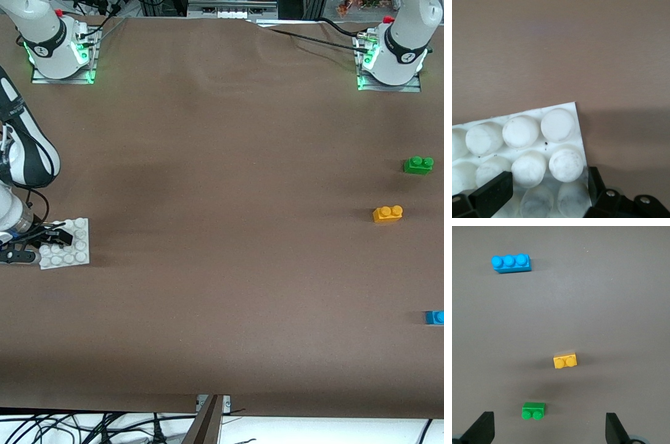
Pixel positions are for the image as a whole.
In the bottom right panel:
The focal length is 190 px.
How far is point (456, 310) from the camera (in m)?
0.545
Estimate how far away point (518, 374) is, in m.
0.571
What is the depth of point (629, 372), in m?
0.568
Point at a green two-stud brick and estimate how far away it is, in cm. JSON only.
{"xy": [533, 411], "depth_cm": 54.6}
